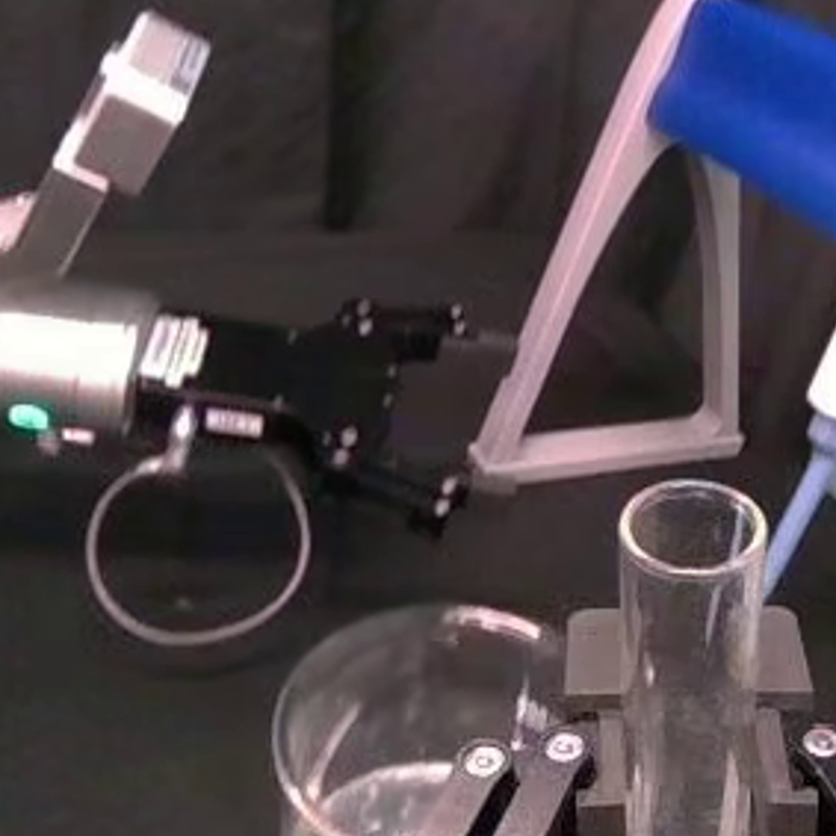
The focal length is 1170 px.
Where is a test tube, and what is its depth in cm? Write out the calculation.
Pixel: (692, 536)
Opposite edges: (624, 680), (754, 680)
Apparent size = 754 - 624 = 130 px
Real size: about 1.5 cm
Distance from the camera = focal length * real size / apparent size = 1170 * 1.5 / 130 = 13.5 cm
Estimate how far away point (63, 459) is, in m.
0.588
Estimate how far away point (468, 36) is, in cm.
92.0
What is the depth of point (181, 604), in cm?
50.7
